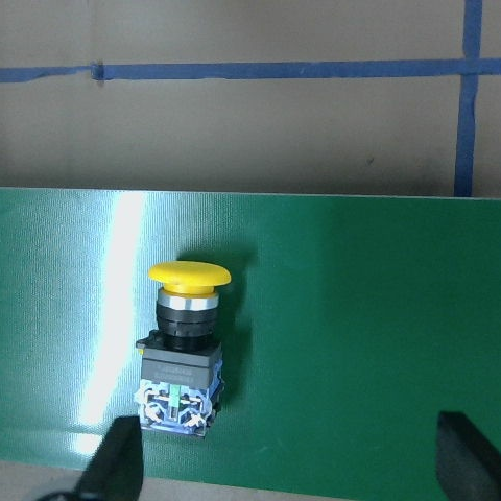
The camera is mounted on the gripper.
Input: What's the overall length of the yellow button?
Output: About 0.037 m
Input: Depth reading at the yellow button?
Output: About 0.223 m
